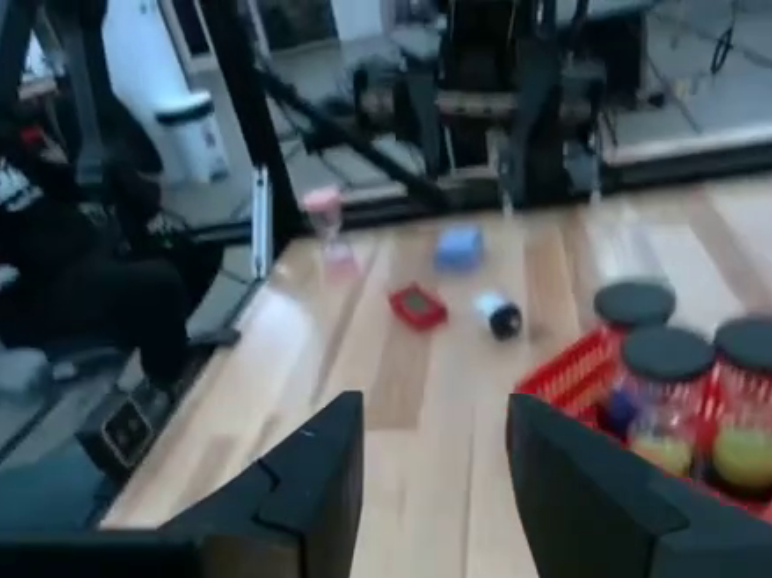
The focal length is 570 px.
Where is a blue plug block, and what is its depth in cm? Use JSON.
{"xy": [461, 238], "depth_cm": 64.1}
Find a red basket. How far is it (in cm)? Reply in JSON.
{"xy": [570, 380], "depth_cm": 39.2}
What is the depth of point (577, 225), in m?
0.671
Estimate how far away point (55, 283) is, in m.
1.295
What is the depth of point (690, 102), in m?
3.390
